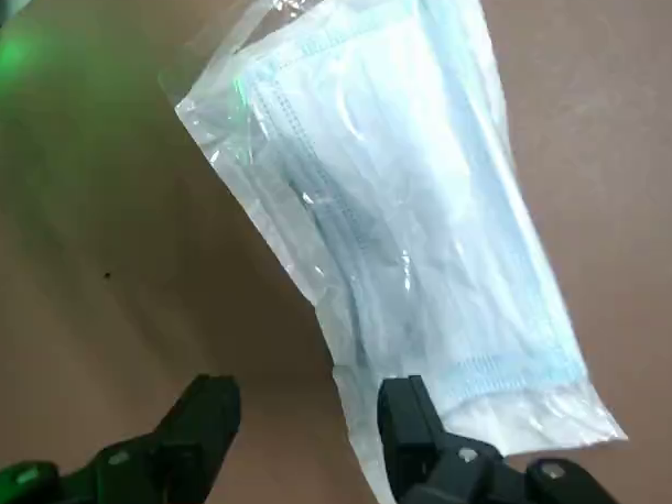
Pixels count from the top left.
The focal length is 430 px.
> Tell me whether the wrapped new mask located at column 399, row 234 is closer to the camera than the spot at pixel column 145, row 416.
yes
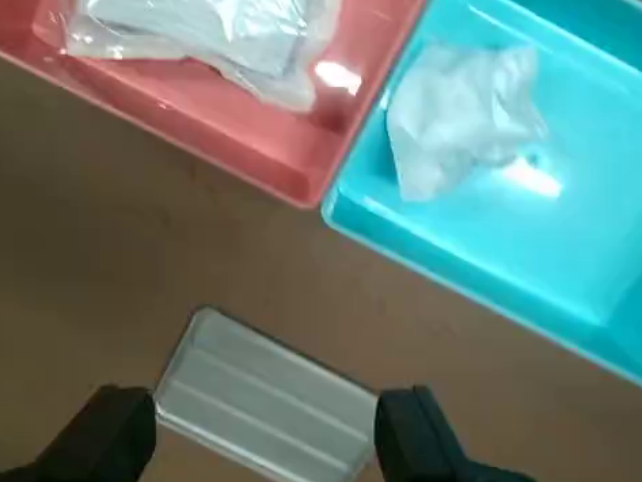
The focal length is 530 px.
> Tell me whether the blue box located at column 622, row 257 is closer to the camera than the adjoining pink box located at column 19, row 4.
no
